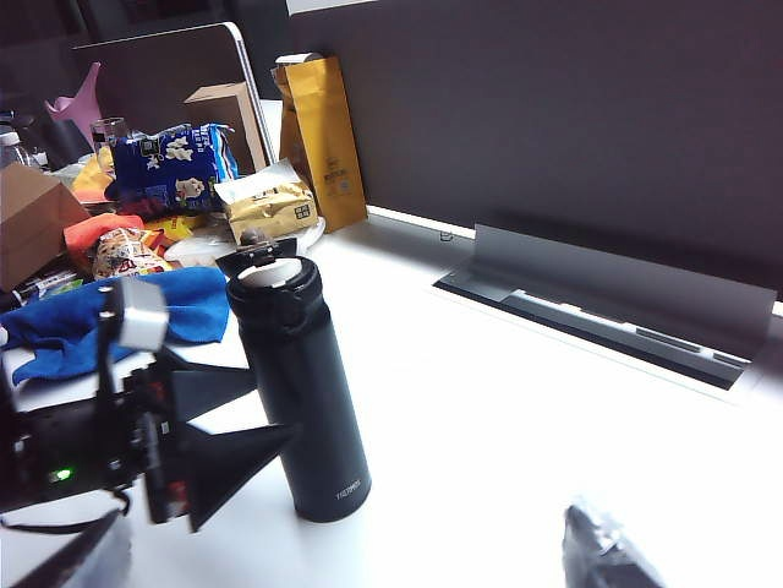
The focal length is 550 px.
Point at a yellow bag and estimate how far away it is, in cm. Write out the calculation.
Location: (321, 135)
Edge pixels: (301, 55), (333, 231)
Size in the image = √((333 - 301)² + (231 - 55)²) = 179 px
Physical size ≈ 28.2 cm
Depth = focal length × physical size / size in the image = 550 × 28.2 / 179 = 86.6 cm
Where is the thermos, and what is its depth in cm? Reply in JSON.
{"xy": [304, 404], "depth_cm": 38.4}
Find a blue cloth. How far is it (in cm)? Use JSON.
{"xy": [75, 322], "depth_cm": 72.1}
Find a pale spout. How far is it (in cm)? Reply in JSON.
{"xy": [263, 275], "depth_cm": 35.6}
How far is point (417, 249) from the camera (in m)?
0.86
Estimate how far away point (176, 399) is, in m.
0.39
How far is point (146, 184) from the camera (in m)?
0.92
